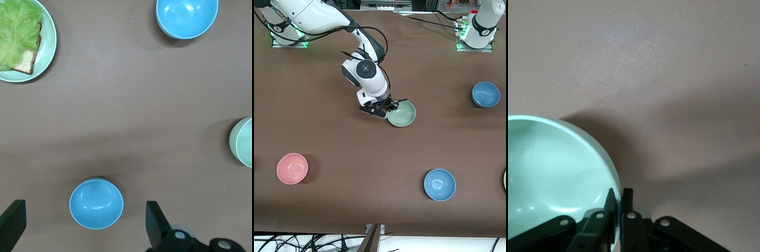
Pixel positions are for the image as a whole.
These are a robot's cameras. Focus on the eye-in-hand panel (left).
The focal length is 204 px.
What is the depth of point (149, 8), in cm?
47.1
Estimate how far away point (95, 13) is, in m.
0.47
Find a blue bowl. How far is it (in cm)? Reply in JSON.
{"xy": [96, 203], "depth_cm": 54.4}
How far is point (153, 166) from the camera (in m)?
0.54
